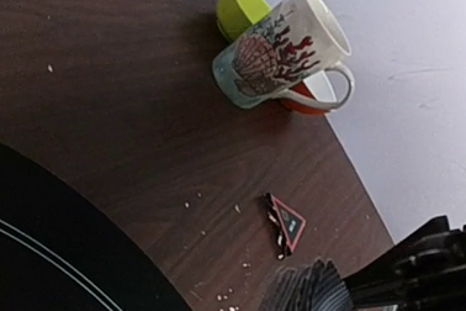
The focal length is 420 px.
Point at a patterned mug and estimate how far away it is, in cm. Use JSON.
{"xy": [297, 42], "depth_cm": 39.9}
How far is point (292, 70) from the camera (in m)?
0.425
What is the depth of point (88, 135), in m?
0.271
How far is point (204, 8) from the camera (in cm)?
50.8
